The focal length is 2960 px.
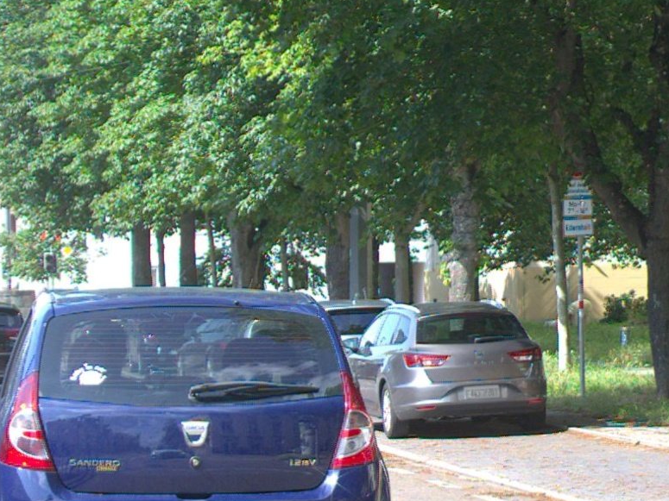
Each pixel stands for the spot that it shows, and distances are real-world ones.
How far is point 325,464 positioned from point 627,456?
15.3 m

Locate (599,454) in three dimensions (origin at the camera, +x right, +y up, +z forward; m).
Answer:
(2.46, -1.87, 27.34)

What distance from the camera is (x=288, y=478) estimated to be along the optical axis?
38.4 ft

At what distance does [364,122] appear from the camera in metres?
35.2

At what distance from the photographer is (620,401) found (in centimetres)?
3511

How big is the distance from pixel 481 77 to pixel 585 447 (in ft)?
24.4

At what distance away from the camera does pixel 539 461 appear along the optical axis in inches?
1058

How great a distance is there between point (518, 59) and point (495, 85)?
1143 mm

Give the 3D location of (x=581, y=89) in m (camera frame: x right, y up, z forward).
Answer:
(2.93, 1.90, 35.09)

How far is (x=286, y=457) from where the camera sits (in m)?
11.7

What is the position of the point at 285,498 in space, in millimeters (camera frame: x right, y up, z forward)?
(-195, -973, 11662)

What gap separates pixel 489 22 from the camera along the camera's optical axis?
32.8 metres

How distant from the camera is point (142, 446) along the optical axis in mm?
11633

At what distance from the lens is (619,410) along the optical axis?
34498 mm

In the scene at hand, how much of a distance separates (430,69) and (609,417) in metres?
4.41

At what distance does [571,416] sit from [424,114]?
4070 mm

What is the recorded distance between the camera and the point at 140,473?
11.6 metres
